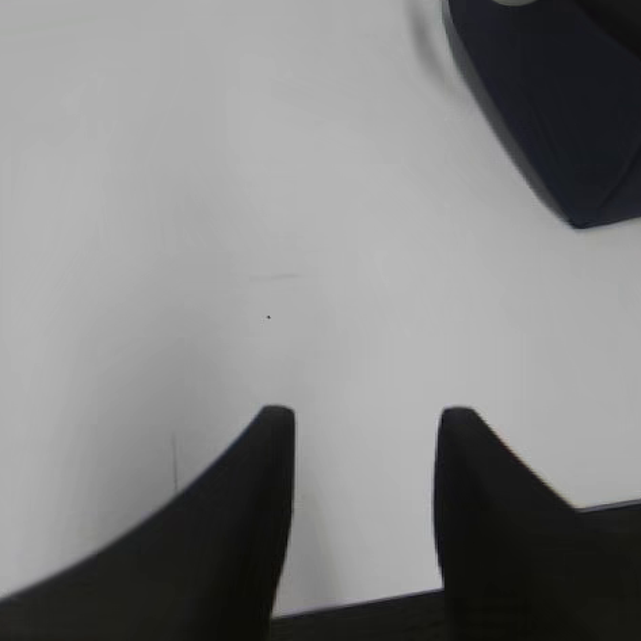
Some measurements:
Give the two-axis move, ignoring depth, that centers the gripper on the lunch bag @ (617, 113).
right 13.4 cm, up 3.4 cm
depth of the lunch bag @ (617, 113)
around 35.8 cm
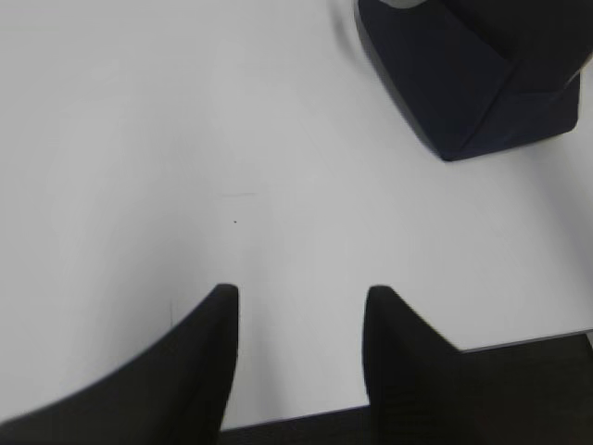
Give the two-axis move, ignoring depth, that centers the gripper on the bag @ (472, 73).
right 13.2 cm, up 4.2 cm
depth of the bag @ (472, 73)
around 35.5 cm
